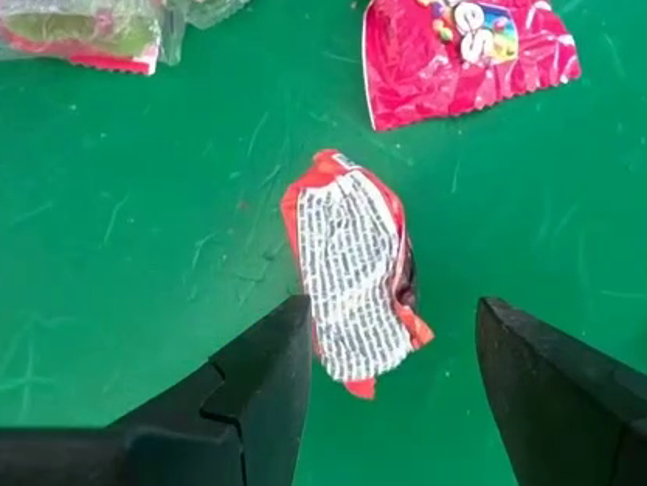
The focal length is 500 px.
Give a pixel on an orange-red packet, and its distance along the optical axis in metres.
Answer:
(349, 270), 0.139 metres

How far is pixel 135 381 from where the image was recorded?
157 millimetres

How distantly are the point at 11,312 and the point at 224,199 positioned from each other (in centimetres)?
7.4

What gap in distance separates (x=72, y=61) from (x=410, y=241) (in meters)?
0.125

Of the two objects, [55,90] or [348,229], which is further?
[55,90]

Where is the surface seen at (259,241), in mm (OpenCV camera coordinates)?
(-20, -1, 161)

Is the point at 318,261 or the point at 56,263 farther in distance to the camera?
the point at 56,263

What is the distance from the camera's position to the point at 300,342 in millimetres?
90

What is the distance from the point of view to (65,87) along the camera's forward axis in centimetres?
17.1

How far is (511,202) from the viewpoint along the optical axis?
15.8 centimetres

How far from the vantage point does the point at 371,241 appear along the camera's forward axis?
0.141 meters

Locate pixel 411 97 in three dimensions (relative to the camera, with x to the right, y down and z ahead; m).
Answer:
(0.028, -0.047, 0.159)

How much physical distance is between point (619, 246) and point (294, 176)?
0.107 m

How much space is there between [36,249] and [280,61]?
0.322ft

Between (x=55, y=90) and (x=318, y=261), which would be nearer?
(x=318, y=261)

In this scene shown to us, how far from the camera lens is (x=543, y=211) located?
157 mm

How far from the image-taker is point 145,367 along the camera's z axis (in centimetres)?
15.7

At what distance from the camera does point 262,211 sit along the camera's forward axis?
162 millimetres
